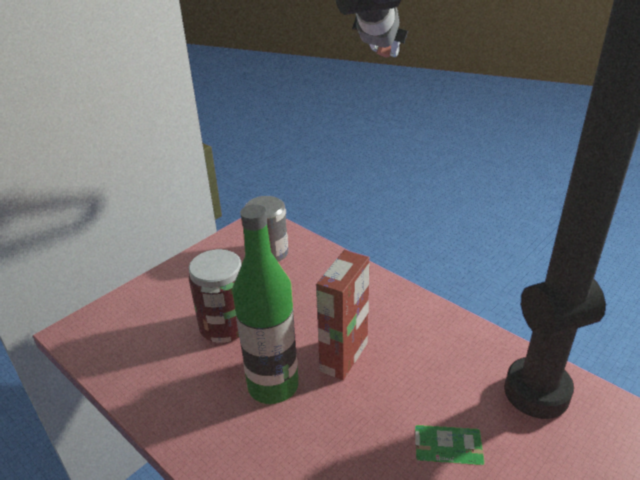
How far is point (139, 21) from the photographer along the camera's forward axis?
1.094 metres

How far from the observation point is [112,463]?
1.503 meters

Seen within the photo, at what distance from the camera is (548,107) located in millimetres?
3473

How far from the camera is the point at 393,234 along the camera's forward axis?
8.052 feet

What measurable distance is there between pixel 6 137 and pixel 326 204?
1.763 meters

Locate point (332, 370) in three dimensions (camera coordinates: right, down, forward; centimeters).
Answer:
(1.8, 19.2, 85.0)

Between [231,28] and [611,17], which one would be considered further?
[231,28]

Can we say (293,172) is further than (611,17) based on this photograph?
Yes

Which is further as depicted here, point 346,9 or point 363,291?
point 363,291

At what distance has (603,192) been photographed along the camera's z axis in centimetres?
59.7

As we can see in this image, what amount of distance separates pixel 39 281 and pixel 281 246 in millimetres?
496

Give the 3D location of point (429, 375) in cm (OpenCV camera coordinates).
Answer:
(16.2, 20.0, 85.4)

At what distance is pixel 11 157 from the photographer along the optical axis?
1014 millimetres

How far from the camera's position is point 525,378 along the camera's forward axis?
78.9 cm

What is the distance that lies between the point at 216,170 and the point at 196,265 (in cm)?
214.9

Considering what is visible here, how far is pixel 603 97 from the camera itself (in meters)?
0.551

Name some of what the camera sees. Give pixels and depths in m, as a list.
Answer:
- card [449,445]: 0.757 m
- box [343,313]: 0.773 m

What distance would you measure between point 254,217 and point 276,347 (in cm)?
19.2
